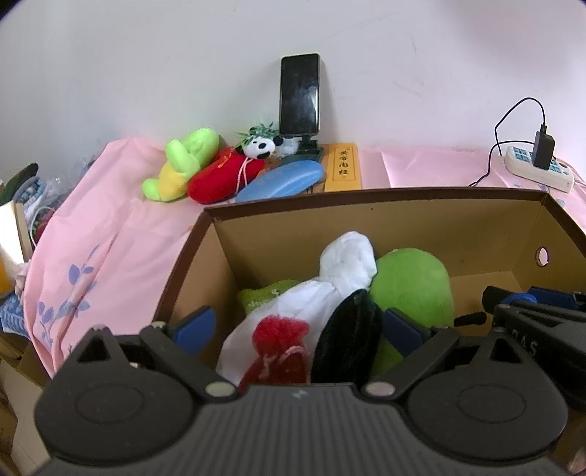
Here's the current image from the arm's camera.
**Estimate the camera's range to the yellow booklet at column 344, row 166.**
Around 0.441 m.

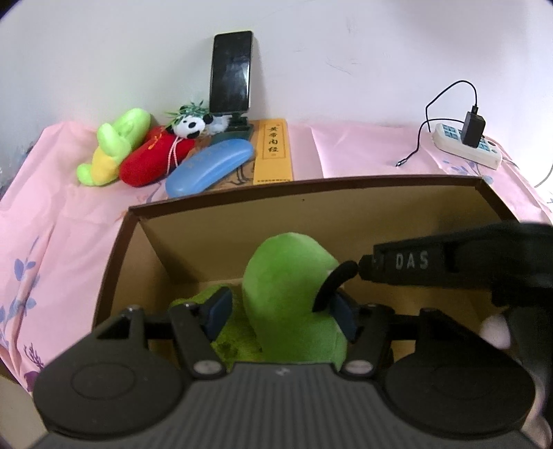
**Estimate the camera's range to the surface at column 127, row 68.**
Around 0.363 m.

